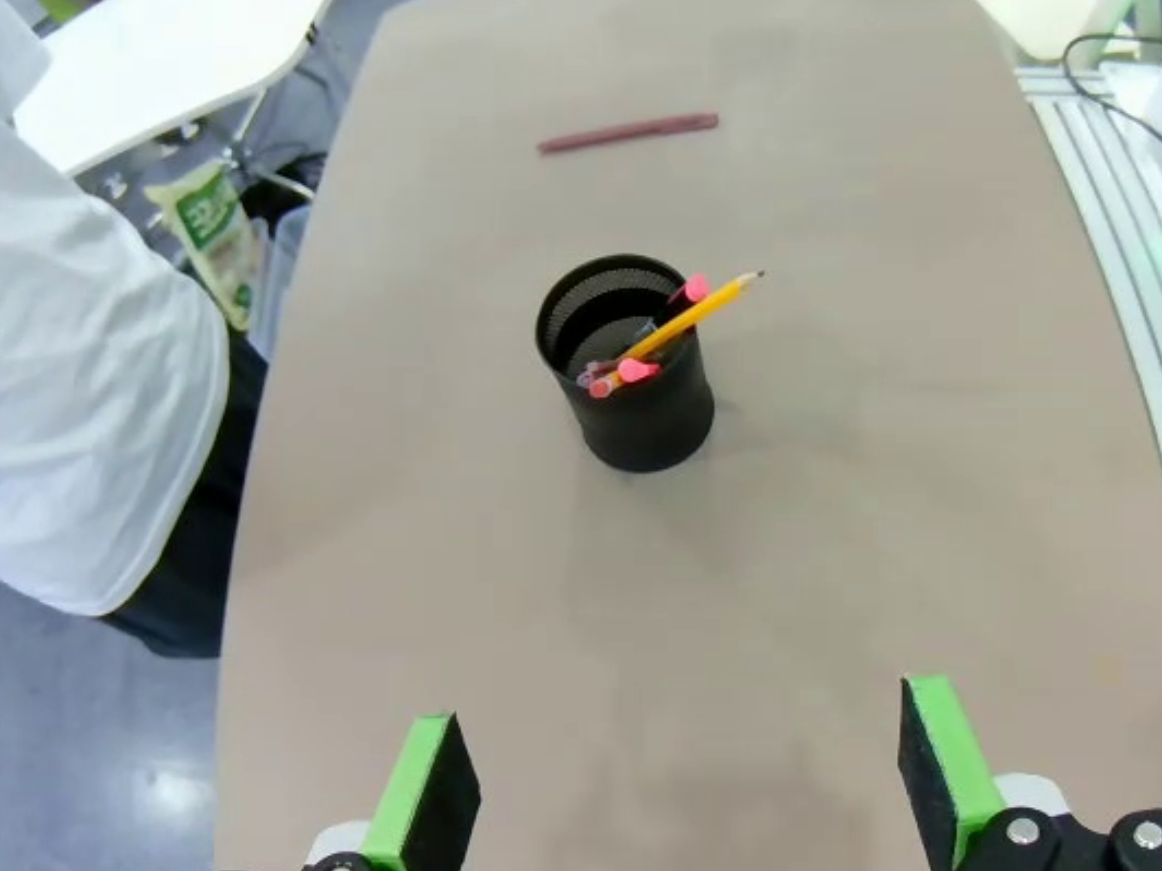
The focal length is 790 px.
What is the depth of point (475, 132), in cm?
60.2
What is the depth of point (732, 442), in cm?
46.4
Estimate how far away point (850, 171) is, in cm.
53.2
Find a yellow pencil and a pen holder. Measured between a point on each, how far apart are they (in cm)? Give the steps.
Yellow pencil: pixel (656, 341), depth ≈ 36.3 cm
Pen holder: pixel (651, 424), depth ≈ 41.7 cm
Difference in the image plane ≈ 3.4 cm
Depth difference = 41.7 − 36.3 = 5.4 cm
Total distance = √(difference in the image plane² + depth difference²) = √(3.4² + 5.4²) = 6.4 cm
